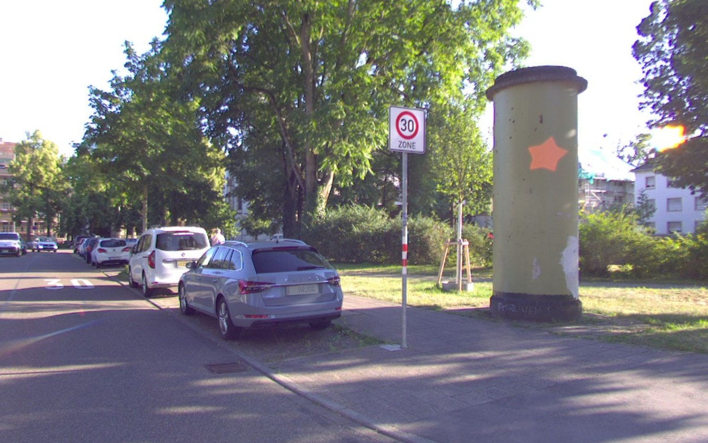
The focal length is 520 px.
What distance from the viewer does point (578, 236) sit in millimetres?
9178

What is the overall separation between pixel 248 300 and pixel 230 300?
0.65 m

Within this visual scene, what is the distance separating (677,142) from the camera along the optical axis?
164 ft

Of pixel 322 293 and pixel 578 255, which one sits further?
pixel 578 255

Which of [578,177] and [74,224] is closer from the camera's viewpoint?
[578,177]

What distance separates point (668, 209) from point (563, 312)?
270 ft

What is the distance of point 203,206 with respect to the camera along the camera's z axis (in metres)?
39.6

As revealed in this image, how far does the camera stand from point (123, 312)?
10120 millimetres

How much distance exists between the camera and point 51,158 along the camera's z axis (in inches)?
2901

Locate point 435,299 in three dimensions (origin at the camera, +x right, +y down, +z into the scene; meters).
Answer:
(1.77, 1.68, 11.73)

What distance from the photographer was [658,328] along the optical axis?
814 cm

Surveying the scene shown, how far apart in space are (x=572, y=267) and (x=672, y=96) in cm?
5348

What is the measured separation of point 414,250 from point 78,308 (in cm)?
1405

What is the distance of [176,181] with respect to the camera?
19016 millimetres

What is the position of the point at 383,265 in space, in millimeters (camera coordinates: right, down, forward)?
(1207, 1816, 22421)

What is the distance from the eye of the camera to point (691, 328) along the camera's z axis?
820 cm

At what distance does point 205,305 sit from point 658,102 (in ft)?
180

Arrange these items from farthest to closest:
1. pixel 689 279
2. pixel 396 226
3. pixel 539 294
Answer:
1. pixel 396 226
2. pixel 689 279
3. pixel 539 294

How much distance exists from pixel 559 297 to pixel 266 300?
16.2 feet

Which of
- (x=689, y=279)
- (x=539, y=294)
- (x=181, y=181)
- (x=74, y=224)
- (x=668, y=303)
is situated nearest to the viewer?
(x=539, y=294)

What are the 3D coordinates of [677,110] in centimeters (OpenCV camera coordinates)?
(2967, -998, 5141)

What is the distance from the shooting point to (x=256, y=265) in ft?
24.0

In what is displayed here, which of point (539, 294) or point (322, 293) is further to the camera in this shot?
point (539, 294)
